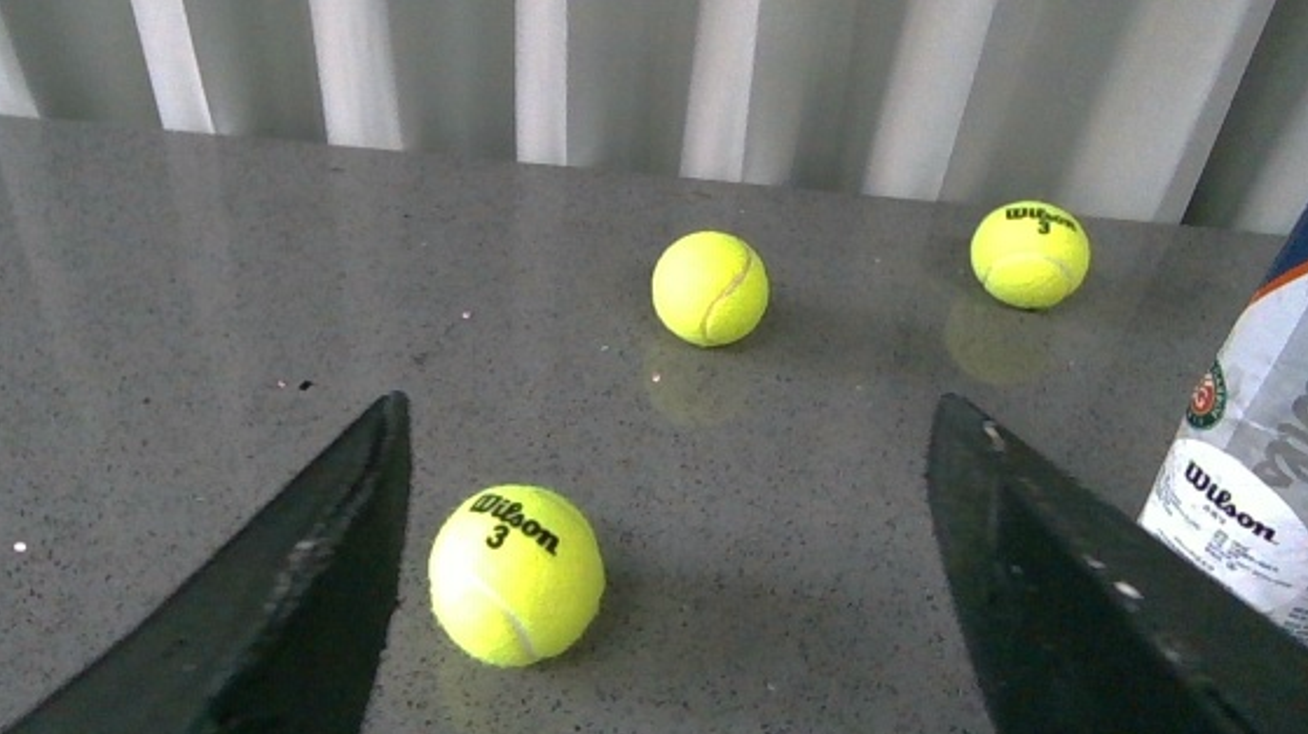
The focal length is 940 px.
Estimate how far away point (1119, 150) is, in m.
0.690
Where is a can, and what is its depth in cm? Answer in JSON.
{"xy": [1234, 503], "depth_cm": 34.3}
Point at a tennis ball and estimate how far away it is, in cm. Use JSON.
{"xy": [515, 559], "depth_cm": 34.4}
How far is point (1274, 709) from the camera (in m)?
0.060
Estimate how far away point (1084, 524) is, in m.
0.077
